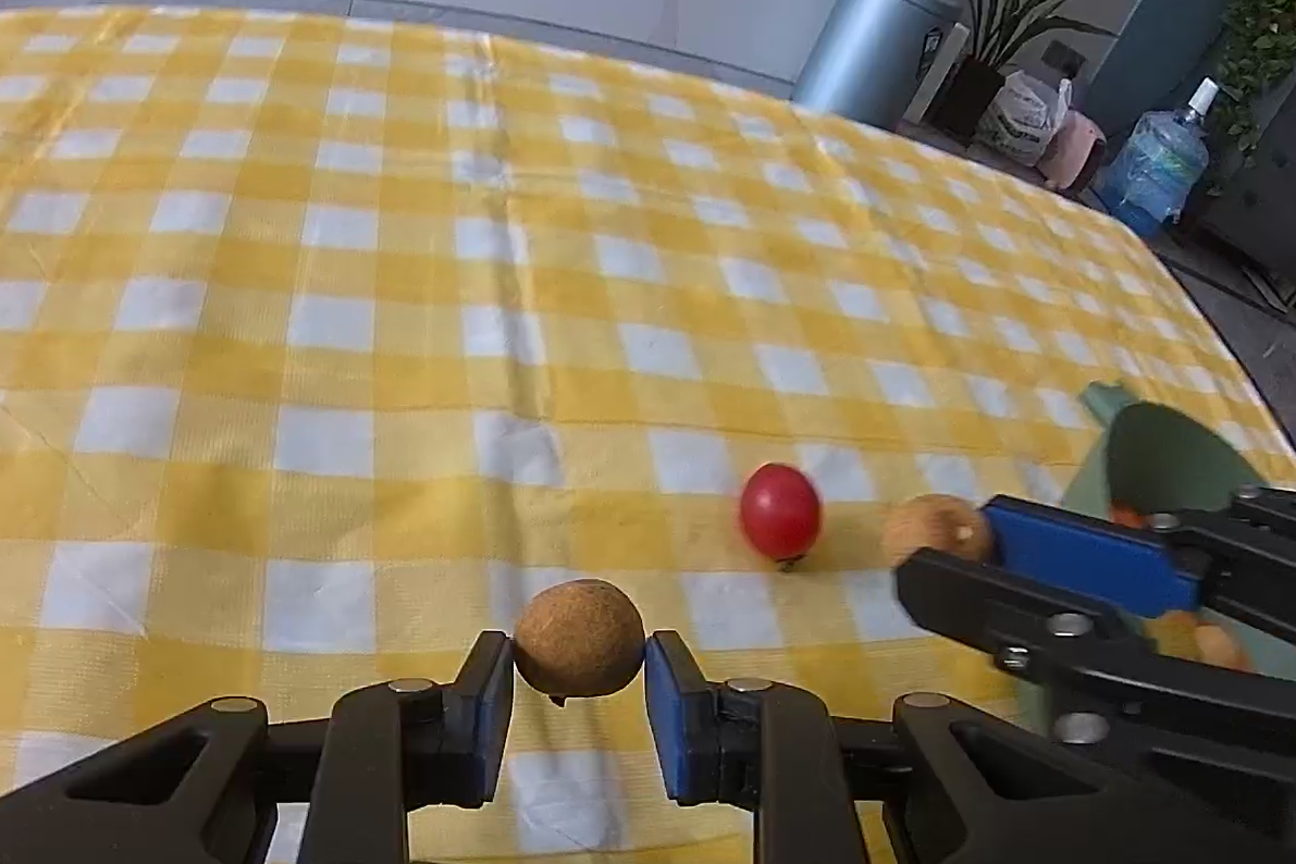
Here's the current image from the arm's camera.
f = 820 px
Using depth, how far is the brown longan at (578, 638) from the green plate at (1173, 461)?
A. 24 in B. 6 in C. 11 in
C. 11 in

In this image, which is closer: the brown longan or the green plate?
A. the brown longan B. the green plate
A. the brown longan

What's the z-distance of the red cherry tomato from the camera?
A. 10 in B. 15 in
A. 10 in

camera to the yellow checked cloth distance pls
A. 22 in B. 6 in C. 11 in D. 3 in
C. 11 in

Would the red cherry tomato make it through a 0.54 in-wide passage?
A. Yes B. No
B. No

